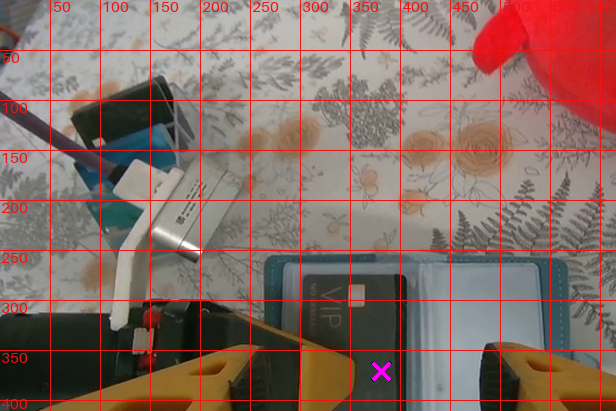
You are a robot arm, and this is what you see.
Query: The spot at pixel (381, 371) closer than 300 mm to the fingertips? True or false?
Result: true
